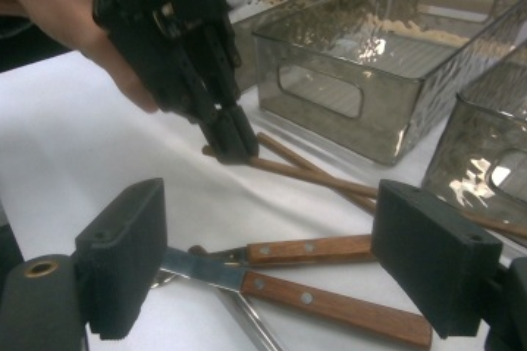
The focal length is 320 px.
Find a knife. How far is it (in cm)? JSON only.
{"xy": [391, 322], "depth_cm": 15.8}
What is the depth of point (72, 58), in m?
0.47
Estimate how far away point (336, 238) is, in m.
0.20
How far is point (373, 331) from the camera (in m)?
0.16
